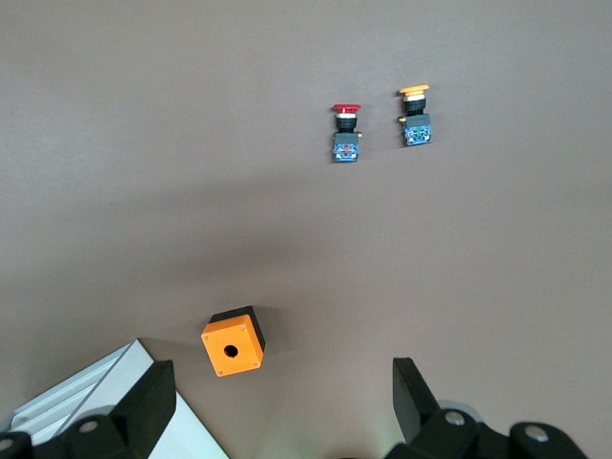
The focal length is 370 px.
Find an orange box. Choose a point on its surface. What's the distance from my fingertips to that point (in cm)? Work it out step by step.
Where the fingertips would meet: at (283, 365), depth: about 16.4 cm
Orange box: at (232, 338), depth: about 55.9 cm
Ahead = object depth - fingertip depth = 55.9 - 16.4 = 39.5 cm
Right of the fingertips: about -10.3 cm
Down from the fingertips: about 10.4 cm
Straight-line distance = sqrt(ahead^2 + right^2 + down^2) = sqrt(39.5^2 + (-10.3)^2 + 10.4^2) = 42.1 cm
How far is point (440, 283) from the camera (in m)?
0.589
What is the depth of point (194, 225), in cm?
57.8
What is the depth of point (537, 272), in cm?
57.8
